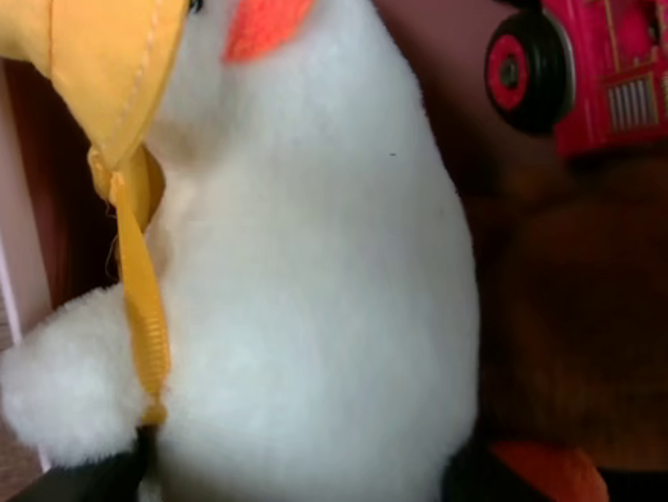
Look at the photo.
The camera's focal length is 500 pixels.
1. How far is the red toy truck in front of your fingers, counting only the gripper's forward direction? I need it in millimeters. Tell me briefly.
47 mm from the fingertips.
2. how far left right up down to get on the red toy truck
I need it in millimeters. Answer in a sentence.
Adjust 79 mm to the right and 58 mm up.
